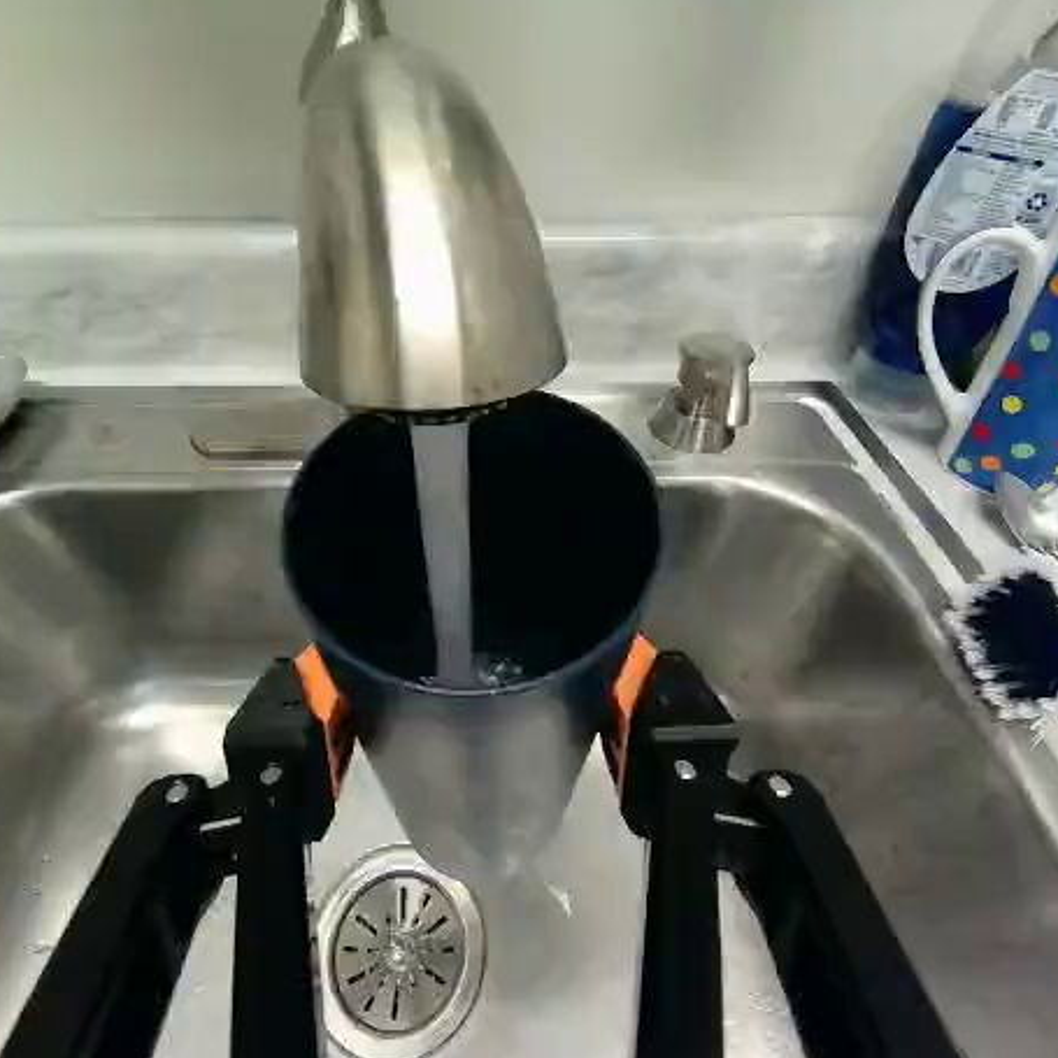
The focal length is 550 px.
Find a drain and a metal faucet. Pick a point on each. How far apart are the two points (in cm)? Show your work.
Drain: at (401, 940), depth ≈ 36.3 cm
Metal faucet: at (701, 415), depth ≈ 33.9 cm
Offset in the image plane ≈ 39.0 cm
Depth offset = 36.3 - 33.9 = 2.4 cm
Straight-line distance = √(offset in the image plane² + depth offset²) = √(39.0² + 2.4²) = 39.1 cm
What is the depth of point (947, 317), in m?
0.321
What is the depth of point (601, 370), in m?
0.406
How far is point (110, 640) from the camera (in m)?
0.403
